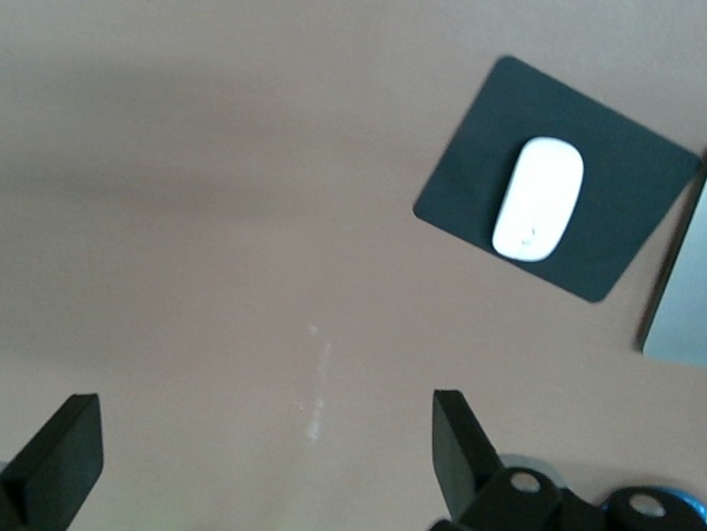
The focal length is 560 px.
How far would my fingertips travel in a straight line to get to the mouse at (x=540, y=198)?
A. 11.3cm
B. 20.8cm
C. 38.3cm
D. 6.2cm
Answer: C
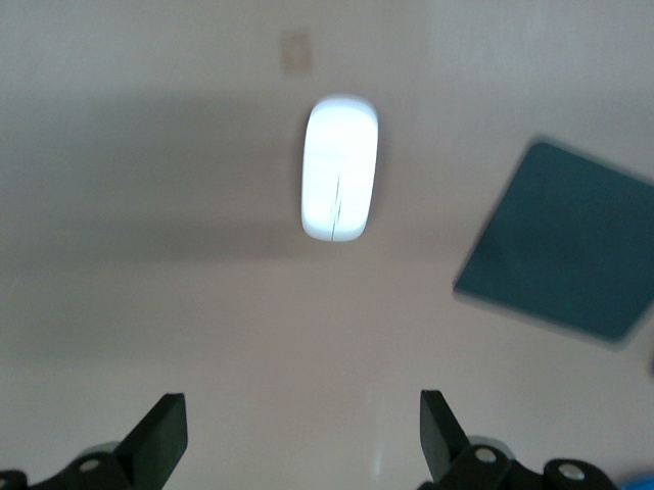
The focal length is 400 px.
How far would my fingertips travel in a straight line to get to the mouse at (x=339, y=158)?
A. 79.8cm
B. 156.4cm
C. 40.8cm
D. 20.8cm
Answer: D
